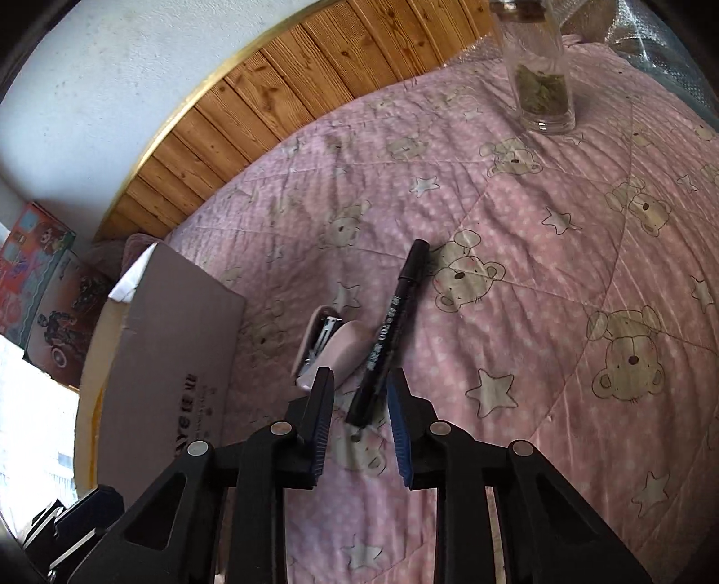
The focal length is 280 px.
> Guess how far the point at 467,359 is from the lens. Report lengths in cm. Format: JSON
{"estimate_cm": 15.0}
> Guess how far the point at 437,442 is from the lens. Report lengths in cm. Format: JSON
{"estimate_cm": 7.3}
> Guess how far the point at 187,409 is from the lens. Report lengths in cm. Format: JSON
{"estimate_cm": 19.1}
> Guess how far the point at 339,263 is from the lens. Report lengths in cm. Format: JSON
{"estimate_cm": 24.0}
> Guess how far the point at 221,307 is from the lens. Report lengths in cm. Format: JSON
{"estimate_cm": 25.7}
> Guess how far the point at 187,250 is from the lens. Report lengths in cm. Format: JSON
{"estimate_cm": 50.2}
